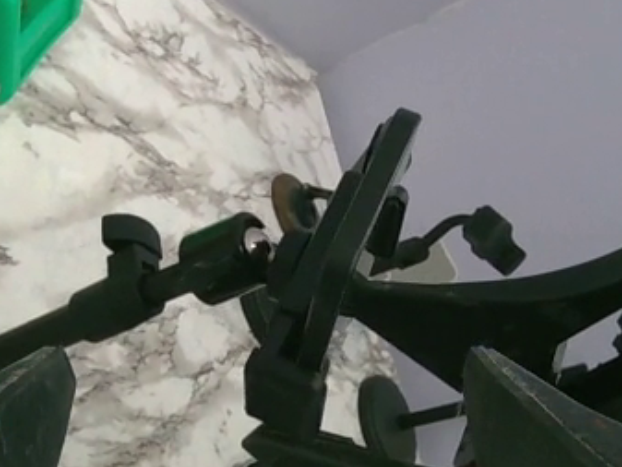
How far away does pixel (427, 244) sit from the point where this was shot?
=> around 606 millimetres
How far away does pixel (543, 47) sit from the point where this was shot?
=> around 886 millimetres
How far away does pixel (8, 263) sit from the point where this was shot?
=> around 409 millimetres
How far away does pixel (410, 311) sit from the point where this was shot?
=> around 294 millimetres
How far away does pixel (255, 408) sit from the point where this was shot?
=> around 233 millimetres
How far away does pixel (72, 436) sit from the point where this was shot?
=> around 404 millimetres
